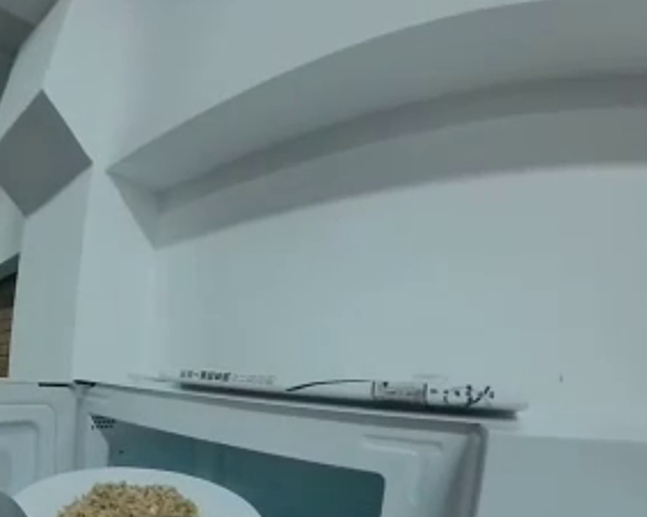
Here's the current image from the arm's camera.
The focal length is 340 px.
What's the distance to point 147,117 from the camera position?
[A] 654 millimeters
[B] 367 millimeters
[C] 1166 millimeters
A
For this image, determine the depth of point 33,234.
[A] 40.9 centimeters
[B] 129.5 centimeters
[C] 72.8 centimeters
C
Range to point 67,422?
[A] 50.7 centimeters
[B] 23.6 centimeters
B
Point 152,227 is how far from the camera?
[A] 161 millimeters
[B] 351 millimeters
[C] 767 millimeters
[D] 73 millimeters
C
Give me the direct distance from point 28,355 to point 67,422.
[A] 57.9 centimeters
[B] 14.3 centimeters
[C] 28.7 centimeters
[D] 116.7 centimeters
A
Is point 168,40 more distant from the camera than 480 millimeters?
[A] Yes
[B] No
A
